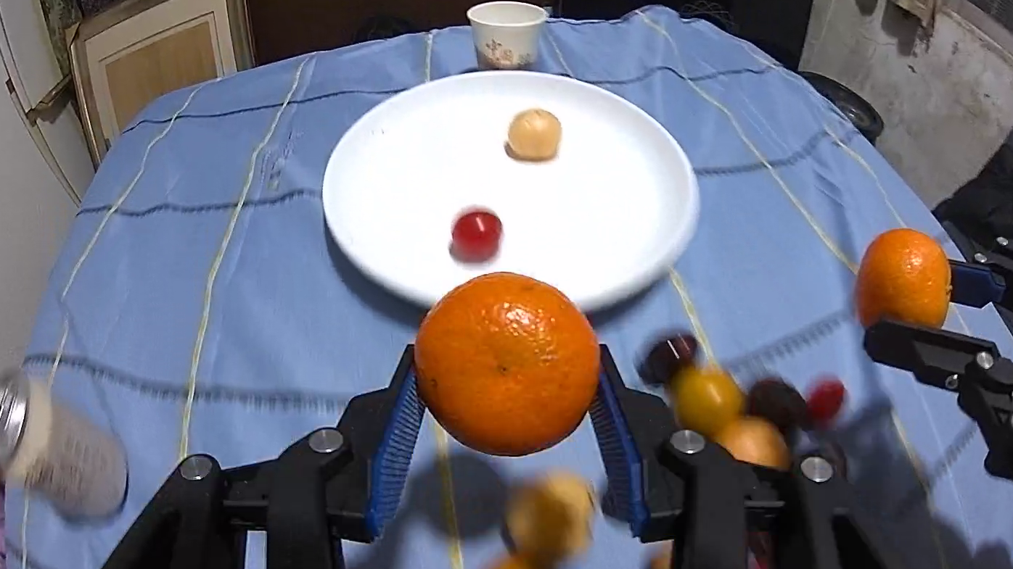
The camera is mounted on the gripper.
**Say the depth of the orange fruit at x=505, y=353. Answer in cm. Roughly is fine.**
9 centimetres

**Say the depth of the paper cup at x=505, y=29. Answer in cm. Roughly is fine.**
36 centimetres

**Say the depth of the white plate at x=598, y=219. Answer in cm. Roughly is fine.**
31 centimetres

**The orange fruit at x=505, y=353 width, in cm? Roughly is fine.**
4 centimetres

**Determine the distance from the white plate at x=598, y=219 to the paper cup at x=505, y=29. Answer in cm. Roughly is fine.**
19 centimetres

